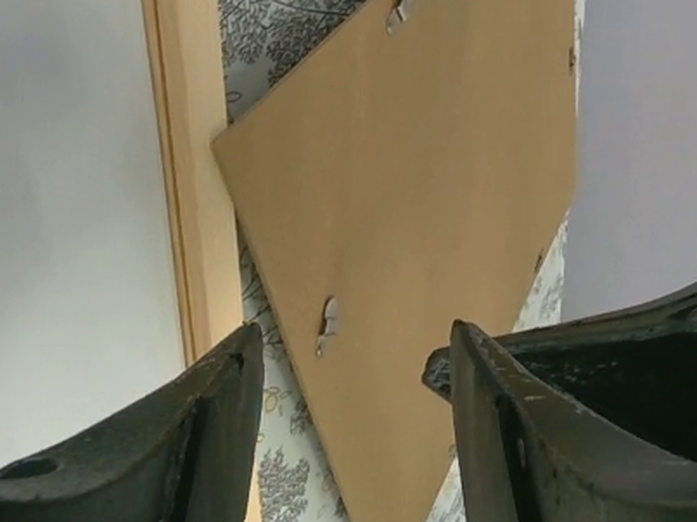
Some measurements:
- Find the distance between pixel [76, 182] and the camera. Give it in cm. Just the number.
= 17.5
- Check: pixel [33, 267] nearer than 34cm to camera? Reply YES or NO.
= YES.
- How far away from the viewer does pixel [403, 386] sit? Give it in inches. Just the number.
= 13.3
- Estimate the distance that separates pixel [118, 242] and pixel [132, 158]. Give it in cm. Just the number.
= 2.4
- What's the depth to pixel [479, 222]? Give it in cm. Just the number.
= 41.0
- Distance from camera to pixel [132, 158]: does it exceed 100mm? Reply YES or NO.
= YES.
